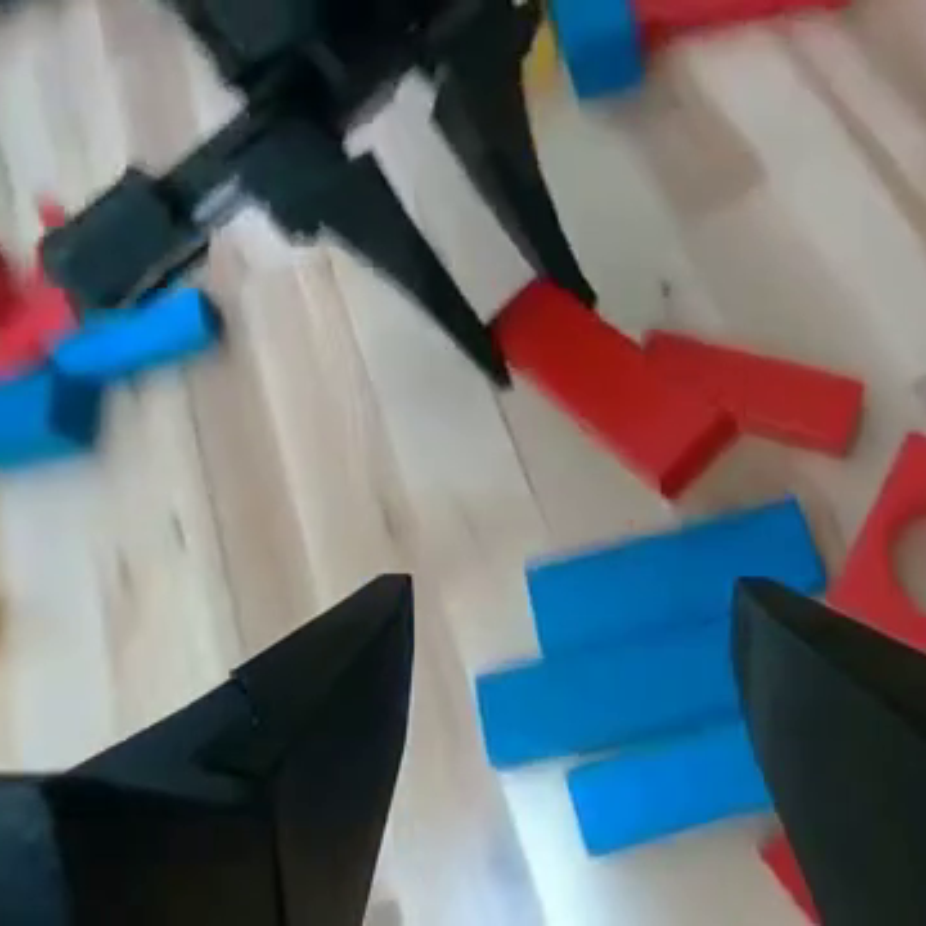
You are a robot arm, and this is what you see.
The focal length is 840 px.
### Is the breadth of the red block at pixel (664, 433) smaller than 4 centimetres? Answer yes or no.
Yes.

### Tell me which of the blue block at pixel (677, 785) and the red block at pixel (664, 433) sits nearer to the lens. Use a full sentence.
Of the blue block at pixel (677, 785) and the red block at pixel (664, 433), the camera is closer to the red block.

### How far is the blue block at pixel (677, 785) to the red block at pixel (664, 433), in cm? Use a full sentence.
In the real scene, the blue block at pixel (677, 785) and the red block at pixel (664, 433) are separated by 10.9 centimetres, point to point.

